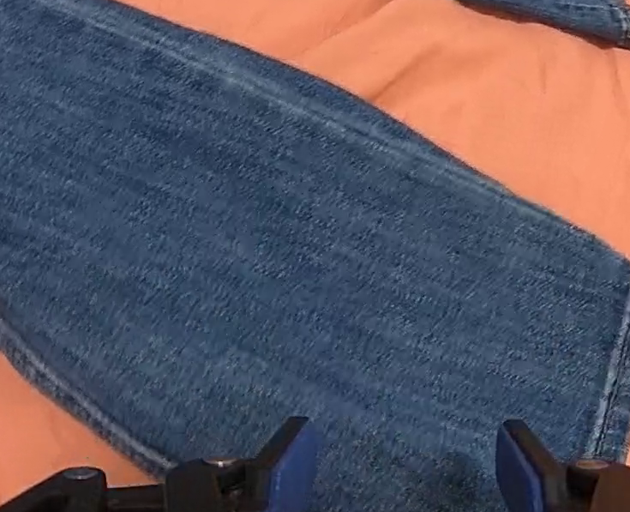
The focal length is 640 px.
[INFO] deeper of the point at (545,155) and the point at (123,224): point at (545,155)
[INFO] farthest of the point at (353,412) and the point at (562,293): point at (562,293)
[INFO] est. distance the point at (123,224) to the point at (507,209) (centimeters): 15.2
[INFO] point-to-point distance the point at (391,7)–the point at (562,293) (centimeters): 16.6
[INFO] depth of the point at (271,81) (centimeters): 25.5
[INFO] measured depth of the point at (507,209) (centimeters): 25.3
